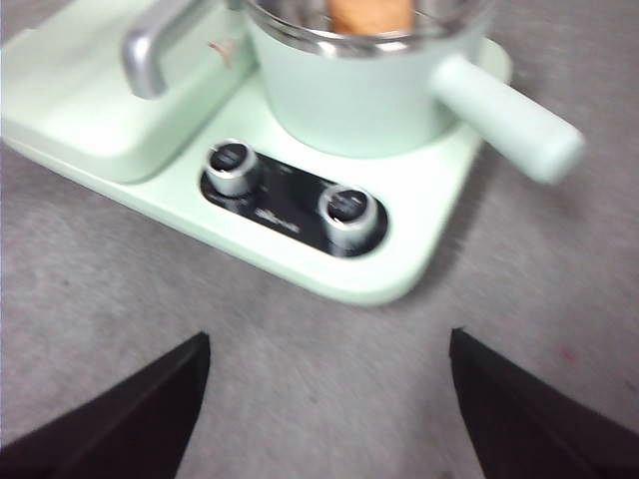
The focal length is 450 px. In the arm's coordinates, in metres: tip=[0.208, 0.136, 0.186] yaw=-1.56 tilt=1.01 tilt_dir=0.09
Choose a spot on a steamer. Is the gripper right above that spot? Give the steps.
Steamer: pixel (349, 95)
Going straight down, the gripper lands at: (362, 465)
Error right in the picture ≈ 0.007 m, after correcting for the viewing angle (in raw pixels, the point is left of the landing spot)
Error up in the picture ≈ 0.176 m
Picture right, in the arm's axes = (cos(yaw), sin(yaw)) = (cos(-1.56), sin(-1.56)) = (0.011, -1.000)
Picture up, in the arm's axes = (-sin(yaw), cos(yaw)) = (1.000, 0.011)
Move = error right × picture right + error up × picture up = 0.007 × (0.011, -1.000) + 0.176 × (1.000, 0.011) = (0.176, -0.005) m
New position = tip + move = (0.208, 0.136) + (0.176, -0.005) = (0.384, 0.131) m
Distance to move = √(0.176² + (-0.005)²) = 0.176 m
Lined up (within 0.02 m)? 0.176 ≥ 0.02, so no
